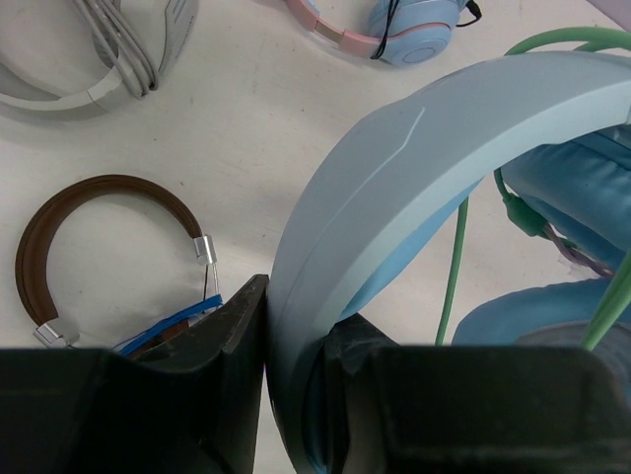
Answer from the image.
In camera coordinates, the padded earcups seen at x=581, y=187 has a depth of 130 millimeters.
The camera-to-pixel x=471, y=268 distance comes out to 481 millimeters.
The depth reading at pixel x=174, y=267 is 376 millimeters.
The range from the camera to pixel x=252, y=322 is 104 millimeters.
